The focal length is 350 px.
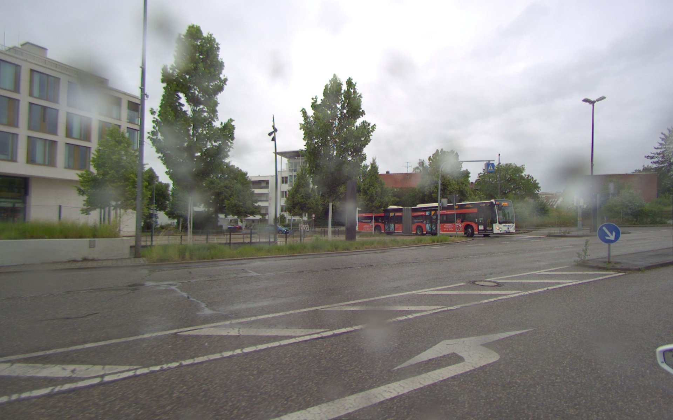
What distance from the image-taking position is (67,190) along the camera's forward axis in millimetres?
39062

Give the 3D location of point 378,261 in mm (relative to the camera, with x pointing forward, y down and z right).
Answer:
(10729, 1458, 1209)

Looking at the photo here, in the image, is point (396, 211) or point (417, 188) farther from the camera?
point (417, 188)

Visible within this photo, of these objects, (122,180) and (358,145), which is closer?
(358,145)

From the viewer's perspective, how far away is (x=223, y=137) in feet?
40.6

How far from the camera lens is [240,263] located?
9.93 metres

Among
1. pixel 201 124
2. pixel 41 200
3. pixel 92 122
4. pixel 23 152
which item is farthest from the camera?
pixel 92 122

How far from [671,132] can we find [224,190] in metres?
90.9

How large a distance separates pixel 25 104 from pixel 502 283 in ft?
150

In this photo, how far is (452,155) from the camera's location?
50.7 meters

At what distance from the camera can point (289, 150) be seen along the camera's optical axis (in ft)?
246

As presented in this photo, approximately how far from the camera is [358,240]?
16.8 metres

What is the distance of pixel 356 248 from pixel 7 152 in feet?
128

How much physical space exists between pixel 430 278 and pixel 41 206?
4521cm

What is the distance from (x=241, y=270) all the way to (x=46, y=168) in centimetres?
3953

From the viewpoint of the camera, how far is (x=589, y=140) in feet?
89.2

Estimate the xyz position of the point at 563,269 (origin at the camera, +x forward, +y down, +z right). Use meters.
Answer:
(9.11, 1.45, 5.93)

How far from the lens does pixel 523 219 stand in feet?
159

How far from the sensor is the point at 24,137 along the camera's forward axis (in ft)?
113

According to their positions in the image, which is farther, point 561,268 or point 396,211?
point 396,211

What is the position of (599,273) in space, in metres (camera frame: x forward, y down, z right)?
(8.53, 1.44, 6.43)

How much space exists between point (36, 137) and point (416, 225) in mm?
40102

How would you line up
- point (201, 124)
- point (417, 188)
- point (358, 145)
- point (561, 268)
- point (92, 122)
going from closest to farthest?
1. point (561, 268)
2. point (201, 124)
3. point (358, 145)
4. point (92, 122)
5. point (417, 188)
